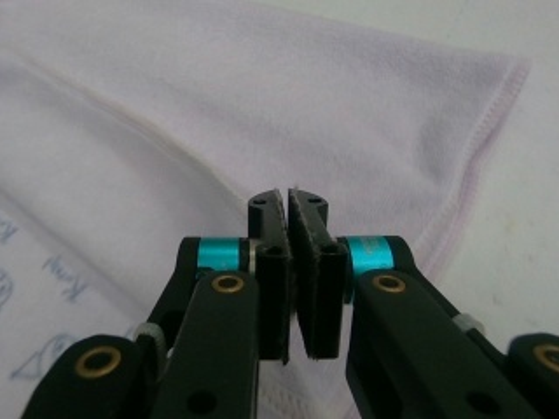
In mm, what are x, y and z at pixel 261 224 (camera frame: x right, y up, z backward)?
(-5, -4, -97)

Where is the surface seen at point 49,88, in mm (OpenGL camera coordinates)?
(-134, 71, -209)

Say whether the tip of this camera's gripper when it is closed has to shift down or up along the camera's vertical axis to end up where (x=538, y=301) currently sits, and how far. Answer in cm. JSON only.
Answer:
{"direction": "down", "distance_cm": 2.3}

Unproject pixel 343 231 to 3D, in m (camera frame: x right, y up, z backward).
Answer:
(0.025, -0.009, -0.155)

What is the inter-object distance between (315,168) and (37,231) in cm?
13.2

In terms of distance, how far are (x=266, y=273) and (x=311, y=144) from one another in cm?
11.0

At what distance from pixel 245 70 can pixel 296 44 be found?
0.034m

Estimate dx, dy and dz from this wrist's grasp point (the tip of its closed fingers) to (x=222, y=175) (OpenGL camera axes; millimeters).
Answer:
(-24, 24, -56)

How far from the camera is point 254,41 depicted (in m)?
0.224

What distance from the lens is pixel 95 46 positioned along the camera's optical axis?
0.243 m

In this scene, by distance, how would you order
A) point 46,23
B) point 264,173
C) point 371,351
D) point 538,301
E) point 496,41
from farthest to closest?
1. point 46,23
2. point 496,41
3. point 264,173
4. point 538,301
5. point 371,351

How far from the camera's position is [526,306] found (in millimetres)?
136

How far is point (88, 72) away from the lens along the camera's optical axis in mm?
228

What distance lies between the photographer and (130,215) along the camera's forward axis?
0.164 meters

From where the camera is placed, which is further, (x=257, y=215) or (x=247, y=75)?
(x=247, y=75)

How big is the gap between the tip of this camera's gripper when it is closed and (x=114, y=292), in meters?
0.076

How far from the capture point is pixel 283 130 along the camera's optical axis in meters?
0.185

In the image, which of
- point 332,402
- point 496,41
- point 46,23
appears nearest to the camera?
point 332,402

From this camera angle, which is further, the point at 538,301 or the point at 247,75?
the point at 247,75

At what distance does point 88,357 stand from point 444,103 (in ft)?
0.599

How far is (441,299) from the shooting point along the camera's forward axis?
0.076 m

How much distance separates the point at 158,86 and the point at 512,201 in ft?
0.599

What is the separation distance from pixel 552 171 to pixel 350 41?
0.117 meters

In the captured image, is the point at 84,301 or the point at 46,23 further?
the point at 46,23

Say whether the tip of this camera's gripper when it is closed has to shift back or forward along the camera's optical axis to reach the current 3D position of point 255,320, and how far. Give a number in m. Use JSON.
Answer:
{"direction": "back", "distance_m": 0.051}

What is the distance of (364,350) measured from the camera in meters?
0.071

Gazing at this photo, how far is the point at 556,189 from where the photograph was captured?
0.518 ft
